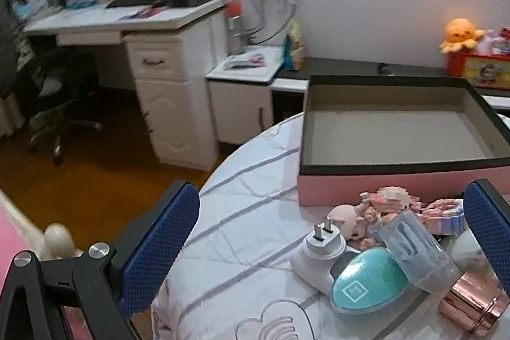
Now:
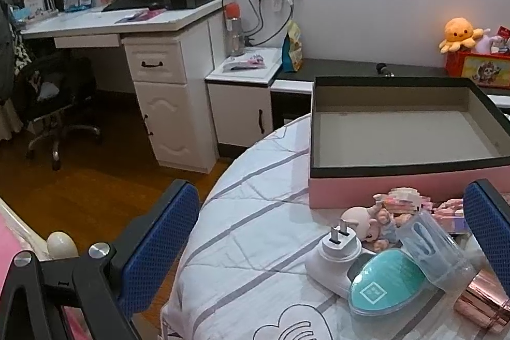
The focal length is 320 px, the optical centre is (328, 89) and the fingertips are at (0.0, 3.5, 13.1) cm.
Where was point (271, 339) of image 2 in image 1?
[253, 334]
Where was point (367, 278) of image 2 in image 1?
[350, 276]
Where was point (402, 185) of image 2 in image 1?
[391, 184]
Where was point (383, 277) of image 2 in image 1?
[366, 275]
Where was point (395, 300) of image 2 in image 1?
[377, 300]
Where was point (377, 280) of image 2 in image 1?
[359, 278]
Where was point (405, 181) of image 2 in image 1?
[396, 180]
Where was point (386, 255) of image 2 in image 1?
[370, 254]
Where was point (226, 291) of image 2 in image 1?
[212, 285]
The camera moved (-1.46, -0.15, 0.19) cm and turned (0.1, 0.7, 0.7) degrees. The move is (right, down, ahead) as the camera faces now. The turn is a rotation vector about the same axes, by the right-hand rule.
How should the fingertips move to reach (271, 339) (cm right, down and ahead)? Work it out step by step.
Match in image 1: (253, 334)
Lens distortion: too large to triangulate
Estimated depth ≈ 19.5 cm
Right of the camera ≈ -4.6 cm
Down from the camera ≈ 20.1 cm
From the fingertips = (right, down, depth) - fingertips = (-4.6, 20.1, 19.5) - (0.0, 3.5, 13.1) = (-4.6, 16.6, 6.4) cm
Between the fingers? no
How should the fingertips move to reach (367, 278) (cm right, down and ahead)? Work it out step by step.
Match in image 1: (350, 276)
Lens distortion: too large to triangulate
Estimated depth ≈ 22.8 cm
Right of the camera ≈ 3.2 cm
Down from the camera ≈ 15.5 cm
From the fingertips = (right, down, depth) - fingertips = (3.2, 15.5, 22.8) - (0.0, 3.5, 13.1) = (3.2, 12.0, 9.7) cm
Between the fingers? no
